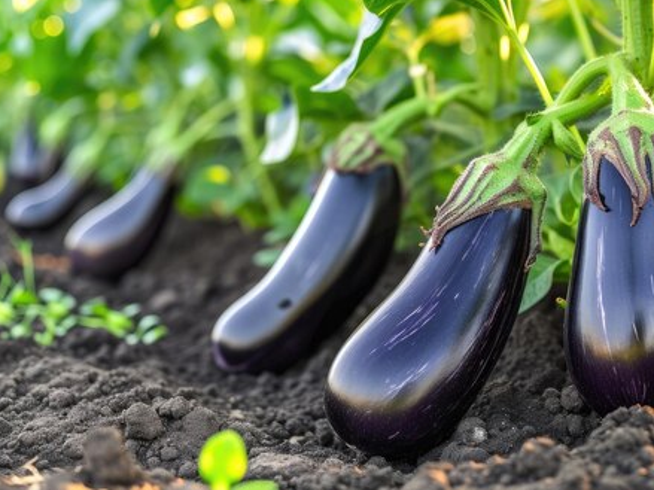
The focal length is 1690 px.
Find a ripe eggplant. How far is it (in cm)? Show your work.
Location: (627, 304)
Edge pixels: (607, 161), (627, 405)
Size in the image = √((627 - 607)² + (405 - 161)²) = 245 px
True size ≈ 14.8 cm
Distance from the camera = focal length · true size / size in the image = 1690 · 14.8 / 245 = 102.1 cm
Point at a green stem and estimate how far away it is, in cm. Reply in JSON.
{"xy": [633, 0], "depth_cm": 111.8}
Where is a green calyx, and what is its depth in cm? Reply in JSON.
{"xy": [638, 149], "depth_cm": 101.4}
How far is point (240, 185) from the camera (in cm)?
180.5
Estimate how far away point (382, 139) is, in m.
1.280
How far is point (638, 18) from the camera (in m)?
1.117
